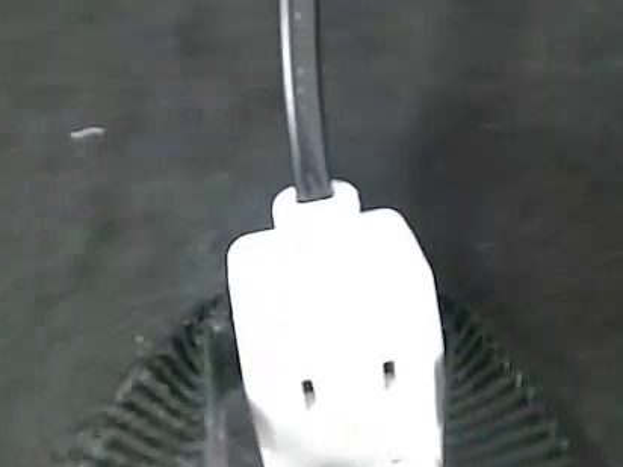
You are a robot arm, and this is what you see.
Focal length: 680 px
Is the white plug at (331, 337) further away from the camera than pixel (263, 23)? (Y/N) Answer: N
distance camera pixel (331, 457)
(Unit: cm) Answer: 11.4 cm
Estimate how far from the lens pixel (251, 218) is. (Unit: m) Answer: 0.143 m
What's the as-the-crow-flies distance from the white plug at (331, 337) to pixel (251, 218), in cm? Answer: 4.1 cm
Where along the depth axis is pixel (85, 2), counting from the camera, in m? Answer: 0.136 m
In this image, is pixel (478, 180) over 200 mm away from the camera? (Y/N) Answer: N
